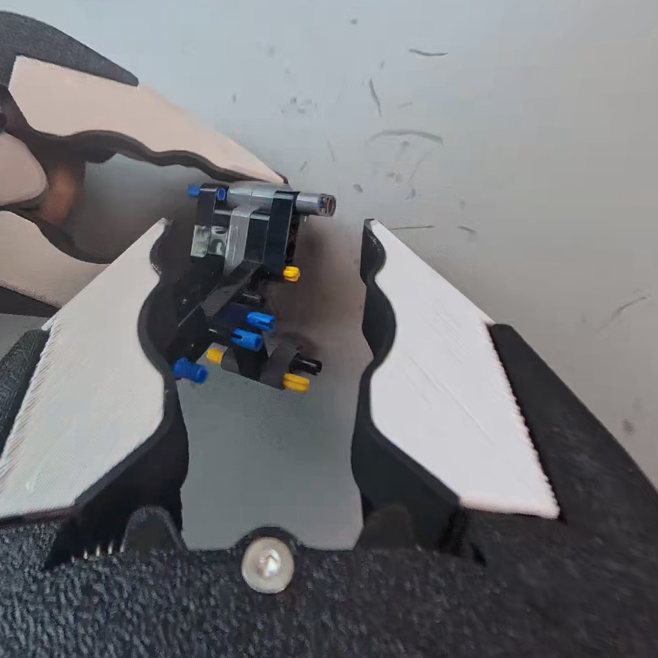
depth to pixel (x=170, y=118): 15.2 centimeters
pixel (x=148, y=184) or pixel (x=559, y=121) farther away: pixel (x=148, y=184)
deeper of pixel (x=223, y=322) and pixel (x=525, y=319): pixel (x=525, y=319)
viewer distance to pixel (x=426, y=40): 17.2 centimeters
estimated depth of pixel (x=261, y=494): 20.0 centimeters
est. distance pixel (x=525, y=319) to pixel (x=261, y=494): 12.3 centimeters
